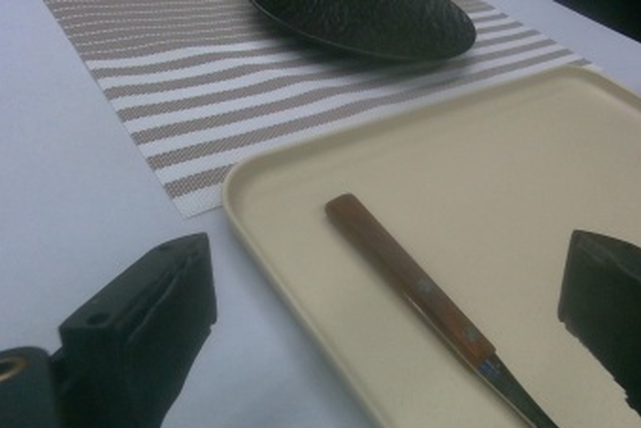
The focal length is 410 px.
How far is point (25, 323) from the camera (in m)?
0.146
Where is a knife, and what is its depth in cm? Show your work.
Position in the image: (351, 217)
Opposite edges: (443, 338), (465, 317)
Span in the image = √((465 − 443)² + (338 − 317)²) = 30 px
Real span ≈ 1.3 cm
Depth = focal length × real span ÷ span in the image = 410 × 1.3 ÷ 30 = 17.8 cm
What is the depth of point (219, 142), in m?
0.232
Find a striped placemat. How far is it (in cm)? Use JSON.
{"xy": [223, 89], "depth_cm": 26.8}
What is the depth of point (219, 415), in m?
0.138
